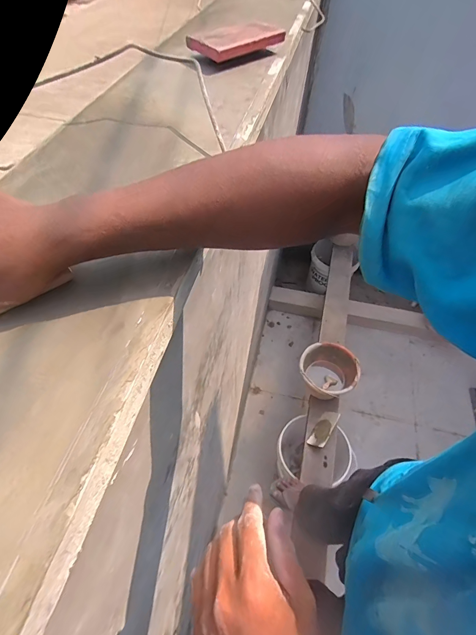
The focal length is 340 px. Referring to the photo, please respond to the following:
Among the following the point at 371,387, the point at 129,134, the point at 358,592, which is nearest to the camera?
the point at 358,592

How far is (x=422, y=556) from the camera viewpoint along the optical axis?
9.60 inches

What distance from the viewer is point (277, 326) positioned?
6.606 ft

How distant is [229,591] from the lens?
0.734 ft

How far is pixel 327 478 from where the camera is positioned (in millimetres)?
1233

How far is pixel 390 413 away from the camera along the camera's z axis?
5.568ft

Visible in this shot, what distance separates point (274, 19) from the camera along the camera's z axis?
2.739ft

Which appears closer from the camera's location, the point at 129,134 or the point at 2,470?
the point at 2,470

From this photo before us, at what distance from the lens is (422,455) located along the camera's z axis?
1.633 metres

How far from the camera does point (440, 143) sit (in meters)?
0.192

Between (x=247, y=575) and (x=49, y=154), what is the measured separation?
443 mm

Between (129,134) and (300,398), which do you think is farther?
(300,398)

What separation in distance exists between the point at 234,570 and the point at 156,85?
1.928ft

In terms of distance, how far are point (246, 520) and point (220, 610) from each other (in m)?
0.054

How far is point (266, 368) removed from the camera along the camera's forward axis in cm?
188.5

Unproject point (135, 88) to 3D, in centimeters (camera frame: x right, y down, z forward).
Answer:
(-14.8, -33.0, 48.3)

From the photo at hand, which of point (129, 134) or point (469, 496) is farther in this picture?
point (129, 134)

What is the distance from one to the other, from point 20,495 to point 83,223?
16.1 centimetres

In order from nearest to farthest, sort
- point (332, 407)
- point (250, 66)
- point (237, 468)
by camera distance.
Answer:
point (250, 66) < point (332, 407) < point (237, 468)

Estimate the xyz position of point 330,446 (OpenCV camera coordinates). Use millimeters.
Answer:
(353, 494, 1282)

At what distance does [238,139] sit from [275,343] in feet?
5.308

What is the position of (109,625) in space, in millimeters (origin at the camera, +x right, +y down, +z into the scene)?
(-130, 311, 339)

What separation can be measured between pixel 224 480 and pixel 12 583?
1.420 meters
